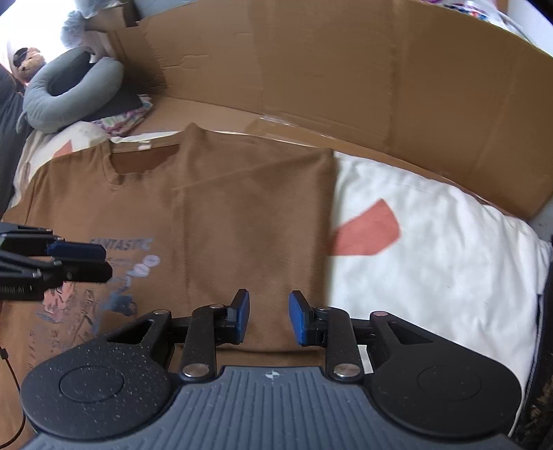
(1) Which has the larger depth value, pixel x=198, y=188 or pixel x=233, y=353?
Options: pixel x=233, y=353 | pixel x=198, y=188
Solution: pixel x=198, y=188
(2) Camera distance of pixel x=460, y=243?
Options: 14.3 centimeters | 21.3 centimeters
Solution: 21.3 centimeters
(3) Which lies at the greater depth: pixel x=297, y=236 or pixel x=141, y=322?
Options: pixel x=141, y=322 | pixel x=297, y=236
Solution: pixel x=297, y=236
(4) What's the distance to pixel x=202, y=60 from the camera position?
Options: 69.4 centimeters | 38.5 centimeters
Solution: 38.5 centimeters
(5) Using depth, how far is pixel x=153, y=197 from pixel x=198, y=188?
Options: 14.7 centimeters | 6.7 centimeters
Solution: 6.7 centimeters
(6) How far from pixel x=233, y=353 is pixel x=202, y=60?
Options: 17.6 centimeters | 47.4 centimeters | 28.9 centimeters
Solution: 47.4 centimeters
